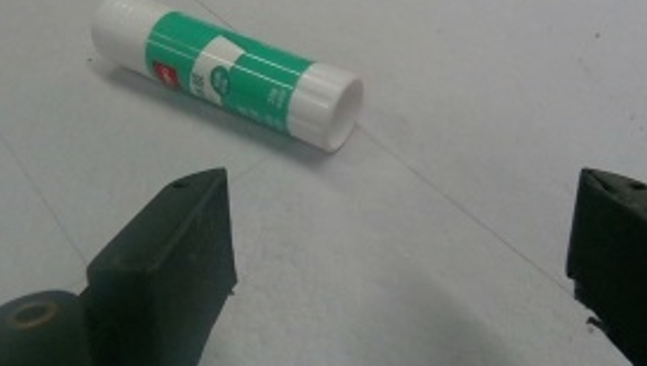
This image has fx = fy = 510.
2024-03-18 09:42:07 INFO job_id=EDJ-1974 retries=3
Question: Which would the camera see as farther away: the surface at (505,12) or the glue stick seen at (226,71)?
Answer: The surface at (505,12) sits farther back.

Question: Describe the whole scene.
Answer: A white cylindrical tube with a green label, which looks like a glue stick, lies on its side on a pale surface. Dark gripper fingers reach in from the lower left and the right. Thin lines run across the surface, and the tube casts a soft shadow.

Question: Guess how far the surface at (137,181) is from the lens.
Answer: It's 16.6 centimeters away.

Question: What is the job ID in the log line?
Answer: EDJ-1974

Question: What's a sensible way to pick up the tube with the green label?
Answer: Grip it across its round middle with light, even pressure so it doesn't roll away or get crushed.

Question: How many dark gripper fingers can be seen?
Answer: Two dark gripper fingers can be seen.

